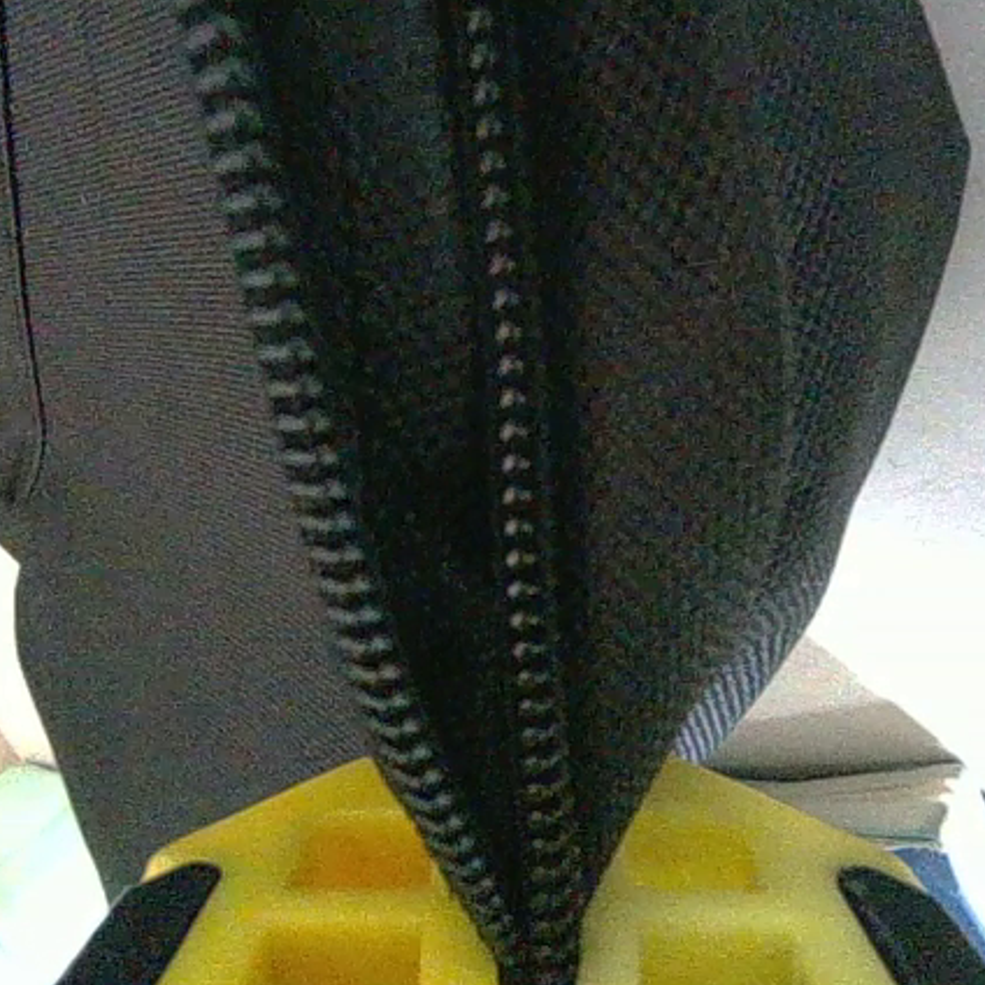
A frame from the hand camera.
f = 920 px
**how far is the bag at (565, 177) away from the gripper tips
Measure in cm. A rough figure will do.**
6 cm.

